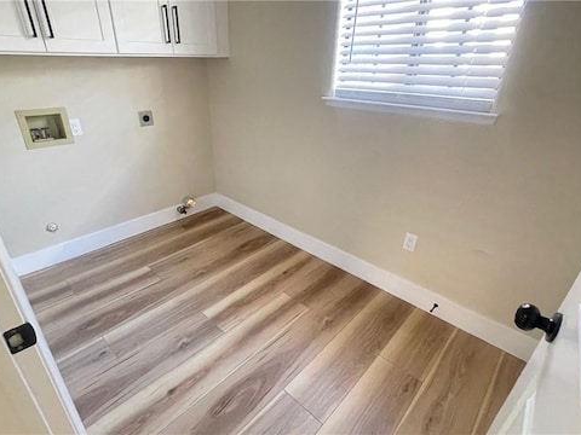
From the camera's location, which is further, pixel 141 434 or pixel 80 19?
pixel 80 19

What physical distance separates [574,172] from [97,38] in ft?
7.92

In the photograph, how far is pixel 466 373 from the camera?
1602mm

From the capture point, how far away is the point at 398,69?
1.67 m

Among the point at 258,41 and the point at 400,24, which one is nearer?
the point at 400,24

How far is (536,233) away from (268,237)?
1.72 m

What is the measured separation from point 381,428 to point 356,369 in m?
0.28

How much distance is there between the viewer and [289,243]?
256cm

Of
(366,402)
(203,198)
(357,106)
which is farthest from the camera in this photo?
(203,198)

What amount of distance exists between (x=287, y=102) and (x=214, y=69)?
80cm

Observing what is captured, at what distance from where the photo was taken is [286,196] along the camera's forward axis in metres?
2.47

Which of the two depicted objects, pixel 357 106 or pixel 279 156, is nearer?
pixel 357 106

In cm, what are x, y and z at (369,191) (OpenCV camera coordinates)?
(48, -16, 198)

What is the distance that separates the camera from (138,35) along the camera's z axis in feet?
6.17

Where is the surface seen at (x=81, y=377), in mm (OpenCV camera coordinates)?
(-978, 749, 1399)

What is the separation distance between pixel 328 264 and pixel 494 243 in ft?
3.39

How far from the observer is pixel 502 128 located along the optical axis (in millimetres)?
1459

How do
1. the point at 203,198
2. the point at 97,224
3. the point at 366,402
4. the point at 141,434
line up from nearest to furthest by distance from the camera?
the point at 141,434 < the point at 366,402 < the point at 97,224 < the point at 203,198

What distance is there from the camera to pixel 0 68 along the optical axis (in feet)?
5.31

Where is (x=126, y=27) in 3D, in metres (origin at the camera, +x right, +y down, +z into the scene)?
(-0.99, -1.15, 1.82)

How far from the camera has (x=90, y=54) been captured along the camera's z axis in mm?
1734

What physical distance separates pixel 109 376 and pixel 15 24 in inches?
69.7

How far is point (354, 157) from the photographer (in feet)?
6.48
